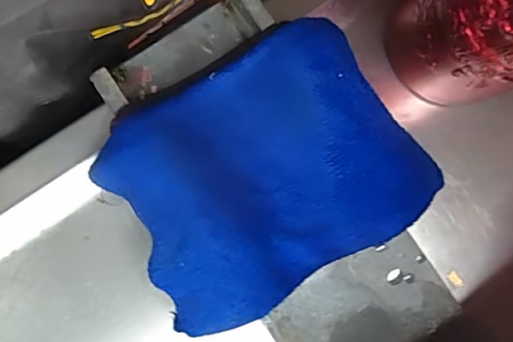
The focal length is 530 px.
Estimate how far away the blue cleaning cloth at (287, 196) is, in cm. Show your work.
Opposite edges: (151, 281), (409, 133)
True size ≈ 15.5 cm
Size in pixels = √((409 - 151)² + (281 - 133)²) = 297 px
Distance from the camera = focal length · true size / size in pixels = 530 · 15.5 / 297 = 27.7 cm
